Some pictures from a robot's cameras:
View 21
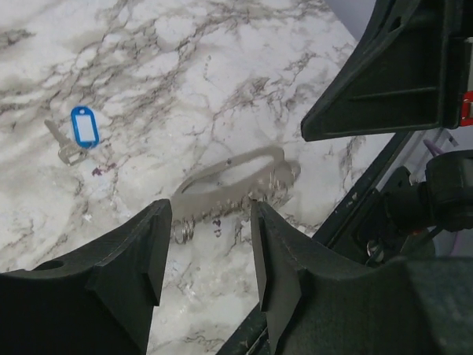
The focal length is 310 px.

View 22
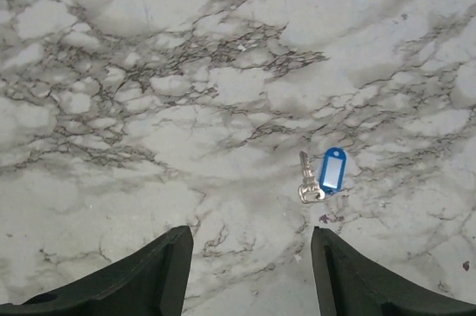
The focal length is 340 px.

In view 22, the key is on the right.
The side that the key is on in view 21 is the left.
